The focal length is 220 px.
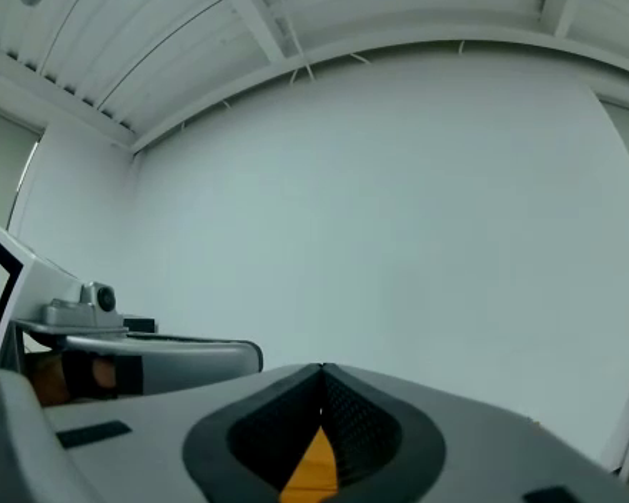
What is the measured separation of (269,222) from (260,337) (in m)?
0.60

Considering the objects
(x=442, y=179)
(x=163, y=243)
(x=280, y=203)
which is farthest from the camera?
(x=163, y=243)

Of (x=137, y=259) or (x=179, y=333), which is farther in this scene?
(x=137, y=259)

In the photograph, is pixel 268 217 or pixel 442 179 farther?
pixel 268 217

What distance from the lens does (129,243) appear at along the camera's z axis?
1.67 metres

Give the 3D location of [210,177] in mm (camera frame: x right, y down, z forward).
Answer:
(-731, -523, 1410)

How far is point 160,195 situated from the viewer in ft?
5.30

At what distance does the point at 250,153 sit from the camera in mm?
1320

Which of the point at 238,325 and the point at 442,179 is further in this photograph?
the point at 238,325

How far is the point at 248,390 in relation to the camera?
0.07 metres

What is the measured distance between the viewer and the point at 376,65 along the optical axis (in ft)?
3.79

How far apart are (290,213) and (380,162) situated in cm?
52.1

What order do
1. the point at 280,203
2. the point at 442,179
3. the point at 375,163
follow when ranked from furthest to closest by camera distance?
the point at 280,203
the point at 375,163
the point at 442,179

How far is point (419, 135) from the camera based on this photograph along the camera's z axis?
0.95 metres

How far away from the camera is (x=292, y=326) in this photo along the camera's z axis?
0.96 meters

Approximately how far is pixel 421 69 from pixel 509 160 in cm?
80.3

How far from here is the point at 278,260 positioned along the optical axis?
3.493ft

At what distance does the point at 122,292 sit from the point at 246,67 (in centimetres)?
213.5

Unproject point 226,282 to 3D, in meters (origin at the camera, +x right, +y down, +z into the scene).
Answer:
(-0.492, 0.169, 1.151)

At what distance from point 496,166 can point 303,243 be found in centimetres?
100.4

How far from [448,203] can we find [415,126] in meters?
0.46

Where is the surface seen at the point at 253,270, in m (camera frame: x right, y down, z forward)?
(-0.319, 0.100, 1.103)

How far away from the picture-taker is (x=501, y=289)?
2.263 feet
